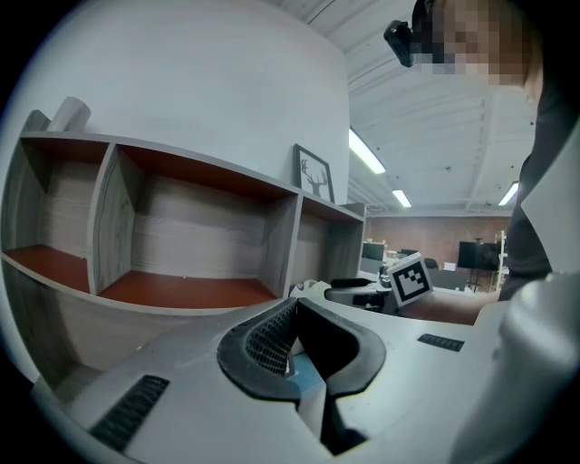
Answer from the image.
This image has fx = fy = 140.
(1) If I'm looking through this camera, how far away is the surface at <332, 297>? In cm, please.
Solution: 26 centimetres.
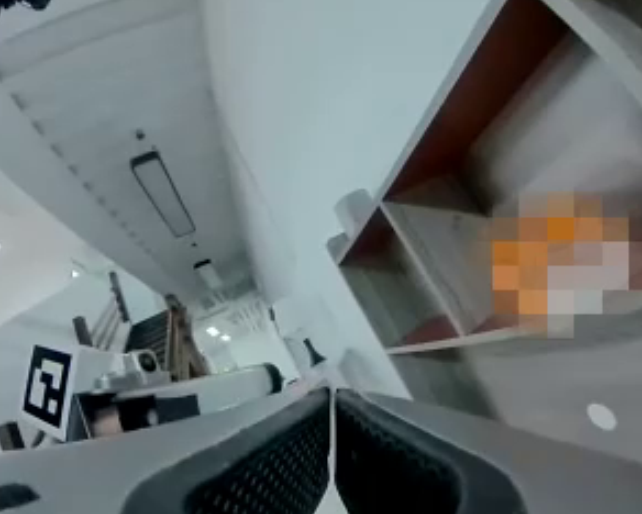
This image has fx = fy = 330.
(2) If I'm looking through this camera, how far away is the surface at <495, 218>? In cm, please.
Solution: 42 centimetres.
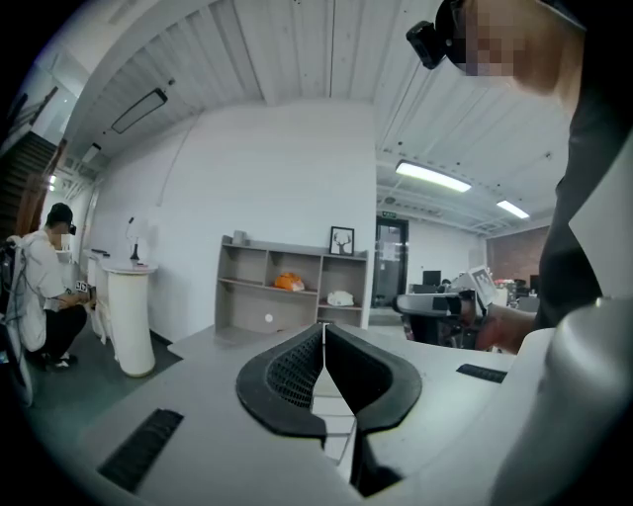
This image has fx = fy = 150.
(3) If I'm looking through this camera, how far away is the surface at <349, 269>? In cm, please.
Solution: 93 centimetres.
